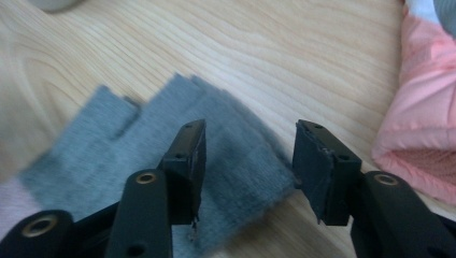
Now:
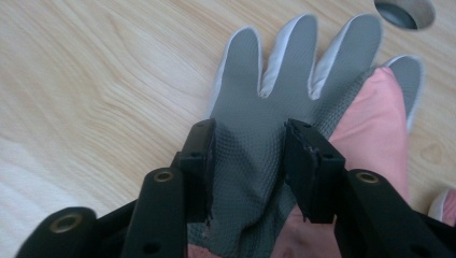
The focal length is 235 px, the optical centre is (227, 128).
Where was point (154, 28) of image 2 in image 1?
out of view
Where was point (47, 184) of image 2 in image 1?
[285, 56]
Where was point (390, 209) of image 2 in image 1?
on the gripper
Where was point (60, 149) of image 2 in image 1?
[287, 35]
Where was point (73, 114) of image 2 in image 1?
[289, 13]
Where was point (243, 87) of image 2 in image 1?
out of view
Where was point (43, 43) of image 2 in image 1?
out of view
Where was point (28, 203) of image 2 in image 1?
[274, 68]
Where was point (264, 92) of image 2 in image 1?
out of view
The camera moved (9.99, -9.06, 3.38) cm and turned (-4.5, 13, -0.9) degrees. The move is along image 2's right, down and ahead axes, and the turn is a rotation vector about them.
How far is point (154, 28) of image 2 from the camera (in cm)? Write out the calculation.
Same point in image 1: out of view, so can't triangulate
Depth: about 16.5 cm
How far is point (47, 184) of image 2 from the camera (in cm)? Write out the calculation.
Same point in image 1: (285, 56)
Lens distortion: small
Corrected for the turn = (285, 56) rotated by (4.5, -13, 0.9) degrees = (233, 38)
Shift in x = 233 - 47 = 186 px
Pixels from centre = 233 - 227 = 6 px
Depth = (focal length * move right - pixels from centre * move ahead) / shift = (235 * 9.99 - 6 * 3.38) / 186 = (2347.65 - 20.28) / 186 = 2327.37 / 186 = 12.5 cm
